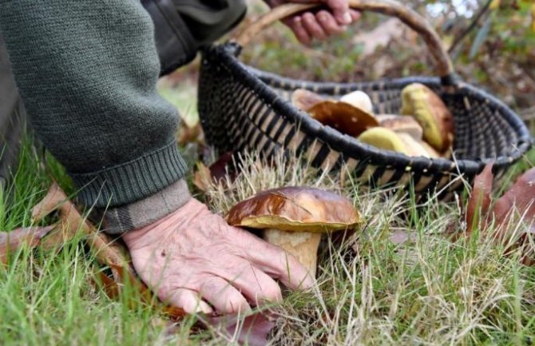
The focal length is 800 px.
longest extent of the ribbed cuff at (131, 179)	9.7 centimetres.
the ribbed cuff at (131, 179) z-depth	69.3 centimetres.
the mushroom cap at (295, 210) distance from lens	65.5 centimetres.
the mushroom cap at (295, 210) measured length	10.7 centimetres.
